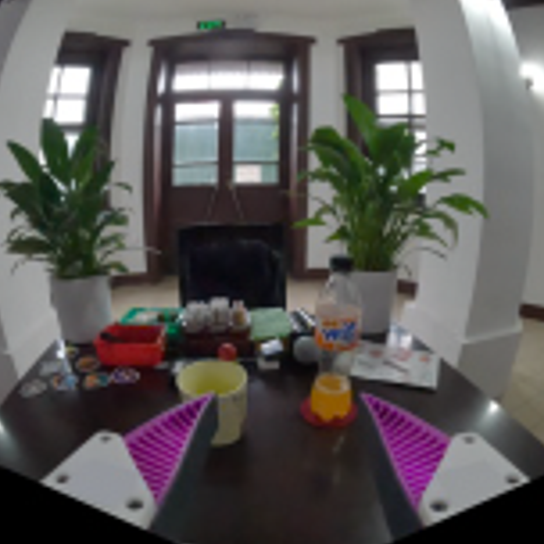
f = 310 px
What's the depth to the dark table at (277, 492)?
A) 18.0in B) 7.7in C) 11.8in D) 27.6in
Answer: C
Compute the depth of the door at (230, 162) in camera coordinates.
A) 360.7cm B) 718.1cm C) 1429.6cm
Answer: A
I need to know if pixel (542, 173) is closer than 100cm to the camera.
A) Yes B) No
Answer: B
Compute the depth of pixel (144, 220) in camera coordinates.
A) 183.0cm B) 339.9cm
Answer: B
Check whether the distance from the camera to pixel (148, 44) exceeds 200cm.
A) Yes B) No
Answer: A
